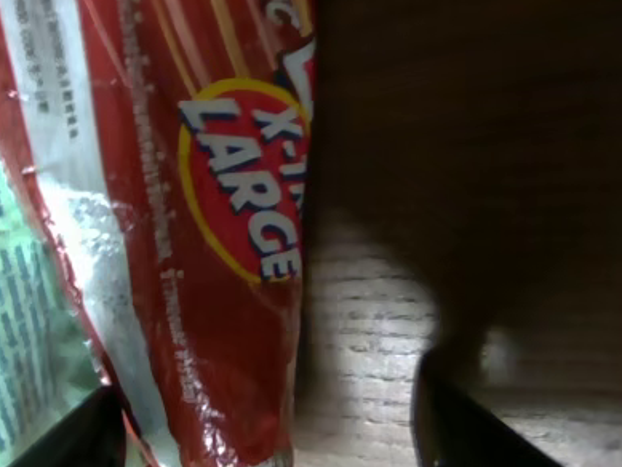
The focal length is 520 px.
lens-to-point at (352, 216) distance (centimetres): 9.0
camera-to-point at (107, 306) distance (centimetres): 7.0
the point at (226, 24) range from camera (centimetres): 6.5
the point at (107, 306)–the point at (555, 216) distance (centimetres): 6.6
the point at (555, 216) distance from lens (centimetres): 8.0
